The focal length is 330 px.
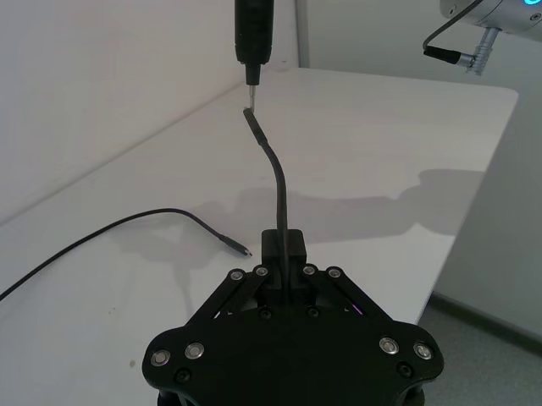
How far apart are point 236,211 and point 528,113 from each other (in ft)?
1.910

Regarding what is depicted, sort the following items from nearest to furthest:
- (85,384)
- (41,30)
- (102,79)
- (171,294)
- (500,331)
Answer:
(85,384)
(171,294)
(41,30)
(102,79)
(500,331)

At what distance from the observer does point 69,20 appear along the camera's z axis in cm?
42.7

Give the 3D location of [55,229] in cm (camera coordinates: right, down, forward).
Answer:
(-26.1, 3.1, 40.2)

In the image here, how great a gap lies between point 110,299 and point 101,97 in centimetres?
32.4

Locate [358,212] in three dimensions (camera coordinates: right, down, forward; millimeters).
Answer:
(101, 10, 379)

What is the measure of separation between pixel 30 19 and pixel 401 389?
1.691 ft

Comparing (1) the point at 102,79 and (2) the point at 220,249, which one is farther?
(1) the point at 102,79

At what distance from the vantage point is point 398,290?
0.293 metres

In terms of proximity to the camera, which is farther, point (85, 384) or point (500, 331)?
point (500, 331)

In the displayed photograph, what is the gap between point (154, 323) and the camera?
0.963ft

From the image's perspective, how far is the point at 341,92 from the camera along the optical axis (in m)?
0.667

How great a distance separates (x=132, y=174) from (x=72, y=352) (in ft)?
0.922

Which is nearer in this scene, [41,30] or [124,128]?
[41,30]

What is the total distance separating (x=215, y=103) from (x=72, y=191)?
348 millimetres

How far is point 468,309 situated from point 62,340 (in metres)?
0.979

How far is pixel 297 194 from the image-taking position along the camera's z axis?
0.419m

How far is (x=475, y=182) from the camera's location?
15.59 inches

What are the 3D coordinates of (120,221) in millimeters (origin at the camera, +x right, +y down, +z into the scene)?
(-182, 21, 405)

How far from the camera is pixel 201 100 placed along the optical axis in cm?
68.2

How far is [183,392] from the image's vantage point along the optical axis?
8.8 centimetres

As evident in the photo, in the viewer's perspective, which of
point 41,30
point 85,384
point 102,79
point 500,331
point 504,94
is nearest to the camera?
point 85,384

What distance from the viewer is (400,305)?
0.921 feet
